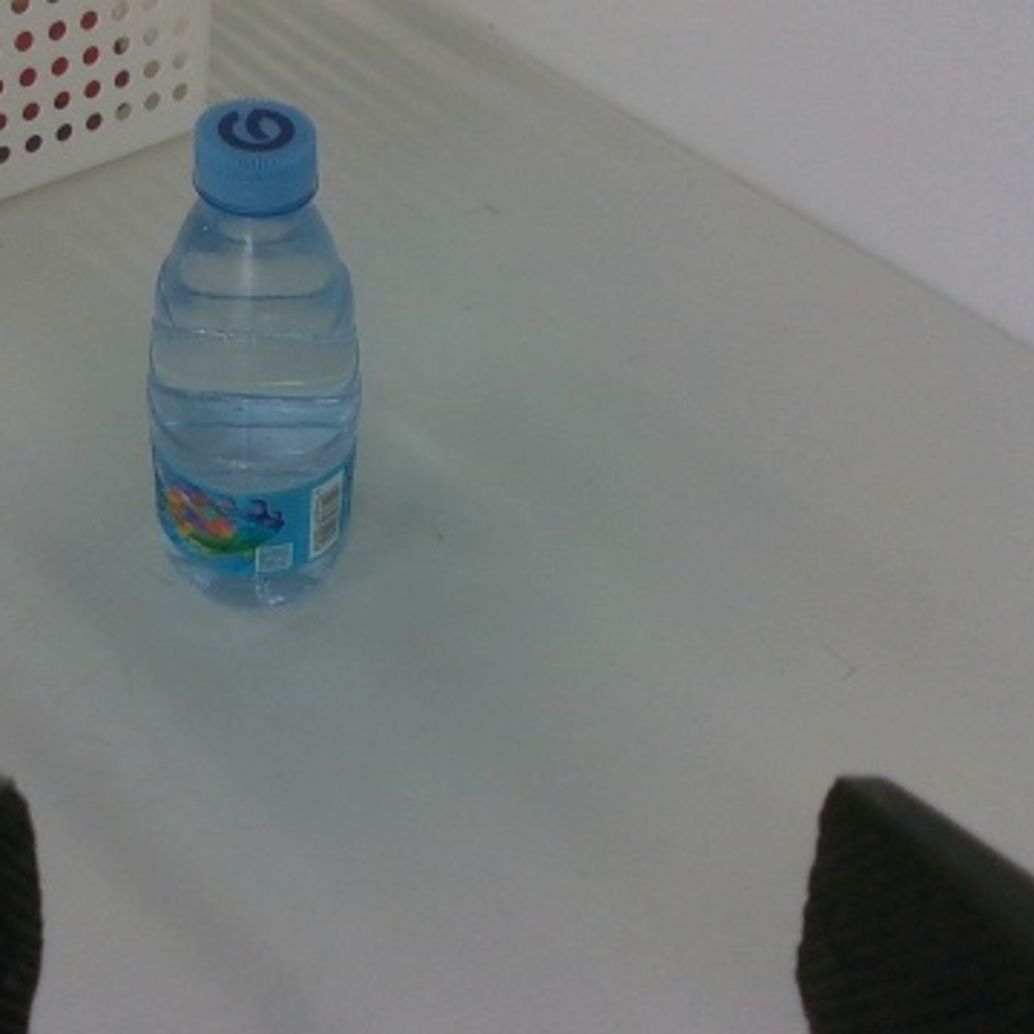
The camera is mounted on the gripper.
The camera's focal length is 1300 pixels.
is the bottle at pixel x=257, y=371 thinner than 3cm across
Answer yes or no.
no
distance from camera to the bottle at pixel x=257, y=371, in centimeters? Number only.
35.4
